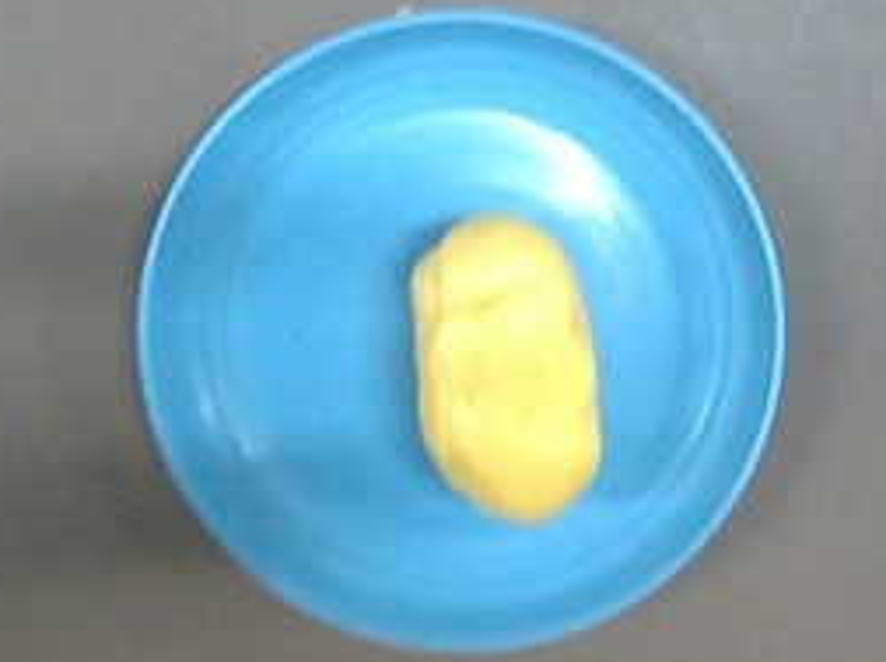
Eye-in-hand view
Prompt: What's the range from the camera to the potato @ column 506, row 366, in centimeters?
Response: 38.3

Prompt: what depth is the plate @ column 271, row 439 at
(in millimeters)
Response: 430

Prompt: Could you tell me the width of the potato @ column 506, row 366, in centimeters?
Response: 5.1

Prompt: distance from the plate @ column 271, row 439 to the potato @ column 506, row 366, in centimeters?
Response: 9.4

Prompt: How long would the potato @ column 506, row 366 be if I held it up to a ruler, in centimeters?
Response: 9.0

